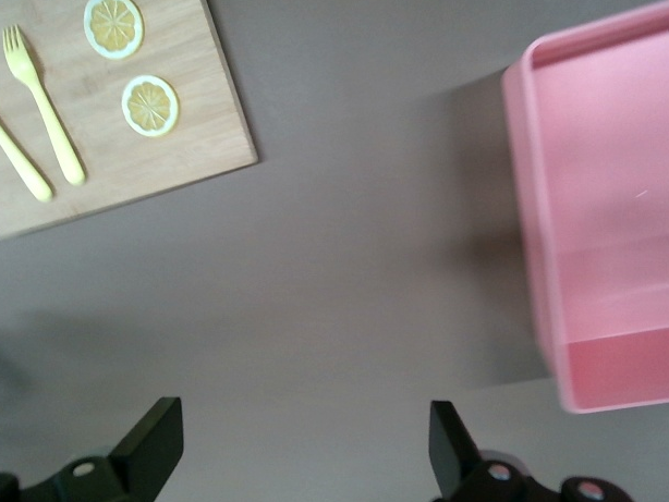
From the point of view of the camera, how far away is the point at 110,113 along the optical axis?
436 millimetres

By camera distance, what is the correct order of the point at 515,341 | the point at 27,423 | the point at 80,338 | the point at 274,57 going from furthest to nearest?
the point at 27,423, the point at 80,338, the point at 515,341, the point at 274,57

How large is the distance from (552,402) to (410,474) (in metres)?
0.20

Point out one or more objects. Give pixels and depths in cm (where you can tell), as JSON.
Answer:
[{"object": "cutting board", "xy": [149, 168], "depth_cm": 45.1}, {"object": "bin", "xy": [532, 211]}]

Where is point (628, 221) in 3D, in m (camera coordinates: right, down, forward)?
(0.293, -0.029, 0.415)

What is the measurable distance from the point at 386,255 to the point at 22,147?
41.0 cm

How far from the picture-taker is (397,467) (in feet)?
1.79

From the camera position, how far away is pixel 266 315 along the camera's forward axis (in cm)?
49.8

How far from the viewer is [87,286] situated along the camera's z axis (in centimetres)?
51.5

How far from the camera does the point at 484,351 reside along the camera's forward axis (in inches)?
18.88

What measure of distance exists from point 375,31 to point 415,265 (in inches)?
9.28

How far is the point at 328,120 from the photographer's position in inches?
16.64

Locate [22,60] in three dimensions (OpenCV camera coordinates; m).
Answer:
(-0.311, -0.190, 0.421)

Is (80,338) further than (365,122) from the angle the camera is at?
Yes

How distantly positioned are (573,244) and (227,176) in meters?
0.37

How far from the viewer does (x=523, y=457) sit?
51.8 centimetres

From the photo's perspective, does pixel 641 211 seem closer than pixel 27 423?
Yes

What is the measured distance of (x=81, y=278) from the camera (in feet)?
1.68
